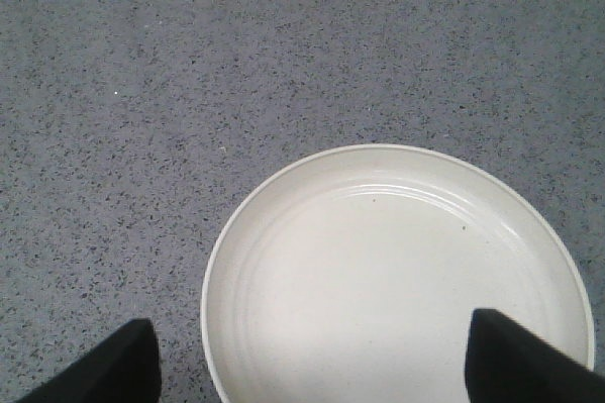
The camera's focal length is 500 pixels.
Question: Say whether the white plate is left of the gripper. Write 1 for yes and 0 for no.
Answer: 0

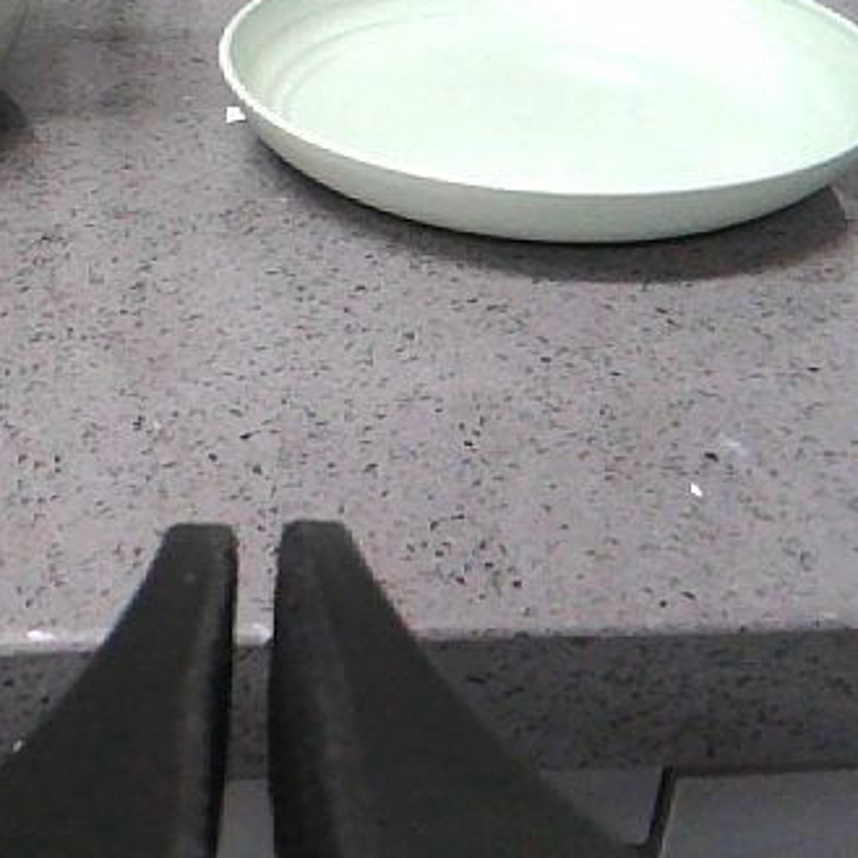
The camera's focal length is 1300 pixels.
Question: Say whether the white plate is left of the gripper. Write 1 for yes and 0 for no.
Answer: 0

